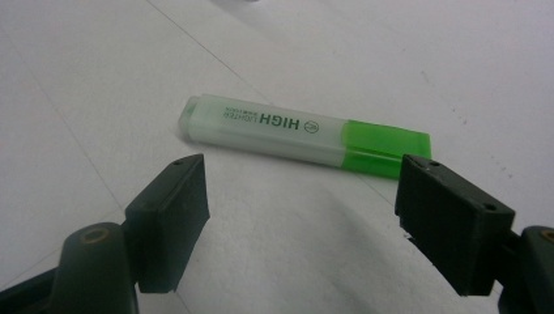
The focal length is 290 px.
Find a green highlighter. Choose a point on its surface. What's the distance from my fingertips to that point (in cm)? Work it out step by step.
Where the fingertips would meet: pixel (299, 173), depth: about 11.2 cm
Green highlighter: pixel (353, 145), depth: about 13.3 cm
Forward = object depth - fingertip depth = 13.3 - 11.2 = 2.1 cm
Right of the fingertips: about 2.7 cm
Down from the fingertips: about -1.2 cm
Total distance = sqrt(forward^2 + right^2 + down^2) = sqrt(2.1^2 + 2.7^2 + (-1.2)^2) = 3.6 cm
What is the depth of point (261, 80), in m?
0.17
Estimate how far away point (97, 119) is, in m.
0.15
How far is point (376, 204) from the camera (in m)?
0.13
